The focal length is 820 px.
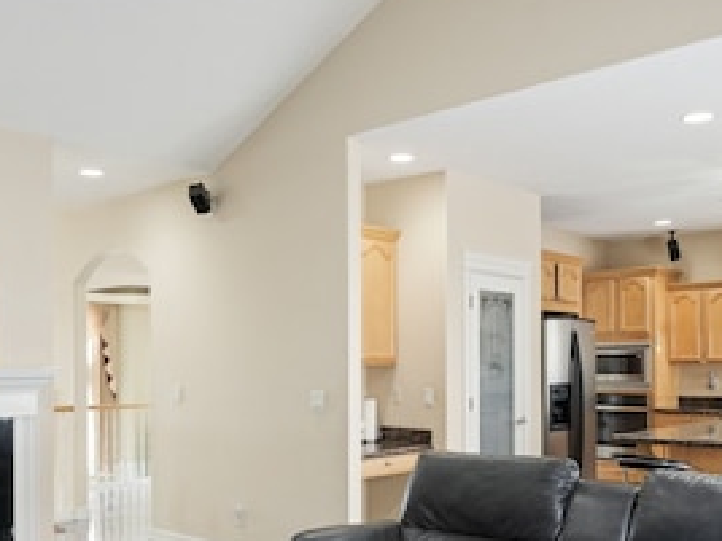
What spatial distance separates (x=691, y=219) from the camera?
25.7 ft

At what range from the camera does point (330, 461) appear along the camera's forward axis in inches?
202

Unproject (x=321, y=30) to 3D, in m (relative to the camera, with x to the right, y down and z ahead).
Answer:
(-0.22, -1.41, 5.13)

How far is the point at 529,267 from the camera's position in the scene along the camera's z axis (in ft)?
21.7

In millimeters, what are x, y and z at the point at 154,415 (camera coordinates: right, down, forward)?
(-1638, 1185, 6551)

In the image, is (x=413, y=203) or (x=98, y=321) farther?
(x=98, y=321)

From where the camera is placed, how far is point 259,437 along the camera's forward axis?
5.62 meters

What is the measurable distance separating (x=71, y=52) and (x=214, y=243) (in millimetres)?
1849

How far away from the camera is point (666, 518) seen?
3.10 metres

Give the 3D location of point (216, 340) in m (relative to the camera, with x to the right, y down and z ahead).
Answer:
(-1.05, 0.54, 6.06)

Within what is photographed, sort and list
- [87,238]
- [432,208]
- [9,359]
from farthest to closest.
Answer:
[87,238]
[432,208]
[9,359]

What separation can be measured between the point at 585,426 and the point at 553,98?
3537 millimetres

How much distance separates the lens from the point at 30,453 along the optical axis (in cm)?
498

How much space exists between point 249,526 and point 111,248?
2806mm

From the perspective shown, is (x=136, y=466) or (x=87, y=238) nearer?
(x=87, y=238)

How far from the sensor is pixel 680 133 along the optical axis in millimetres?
4965

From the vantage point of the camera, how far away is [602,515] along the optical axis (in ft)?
10.9

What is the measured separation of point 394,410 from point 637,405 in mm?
3732

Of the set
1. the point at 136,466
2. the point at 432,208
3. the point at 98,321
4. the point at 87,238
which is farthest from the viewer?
the point at 98,321

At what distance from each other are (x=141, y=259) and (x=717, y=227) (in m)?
5.69

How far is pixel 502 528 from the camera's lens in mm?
3574

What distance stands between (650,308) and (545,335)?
2.26m

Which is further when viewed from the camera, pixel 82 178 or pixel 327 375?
pixel 82 178
